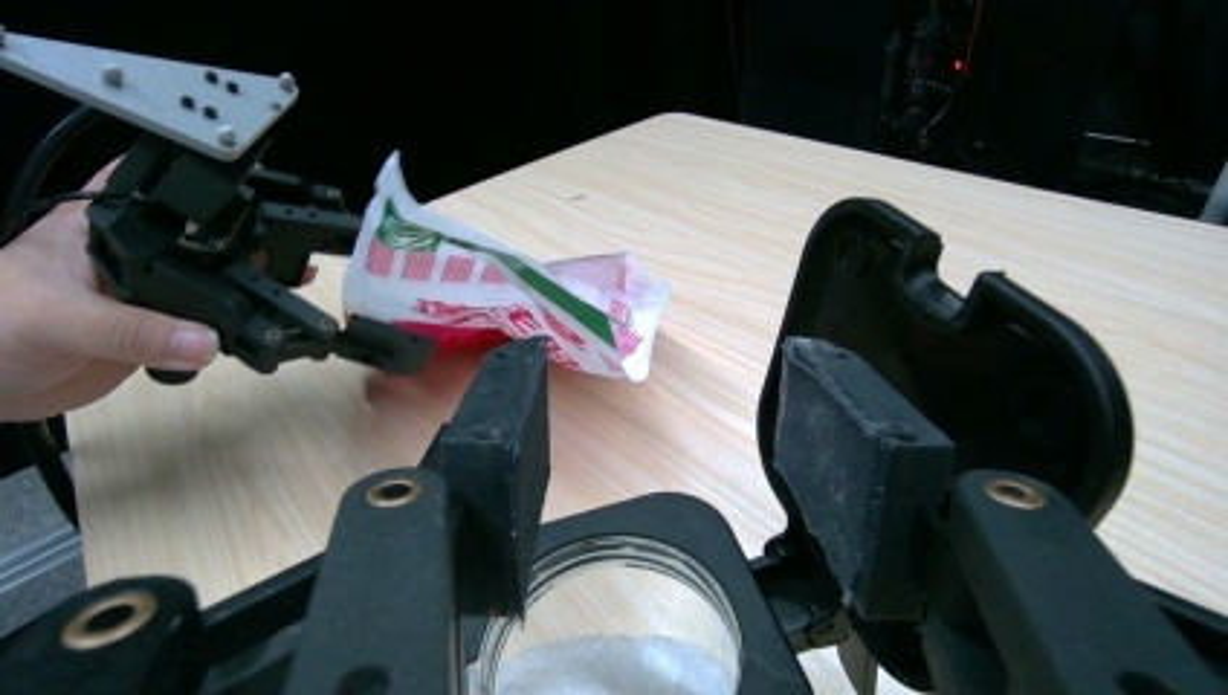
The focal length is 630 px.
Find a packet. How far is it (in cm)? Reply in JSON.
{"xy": [435, 282], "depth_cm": 26.4}
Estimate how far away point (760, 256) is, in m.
0.427
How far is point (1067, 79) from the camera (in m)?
1.414
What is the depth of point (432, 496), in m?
0.066
